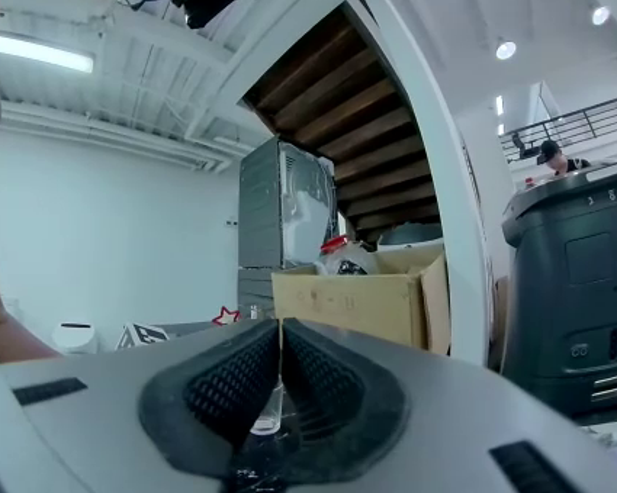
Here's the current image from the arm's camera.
From the camera, how far is point x=253, y=99?
1.87 meters
Could you estimate how far point x=235, y=228 is from the camera?
3.31 meters
How much distance lies between point x=157, y=321 and point x=253, y=99, point to point?
2.91 meters
Give me the direct distance from point x=485, y=161 to point x=134, y=305.
4.05 meters
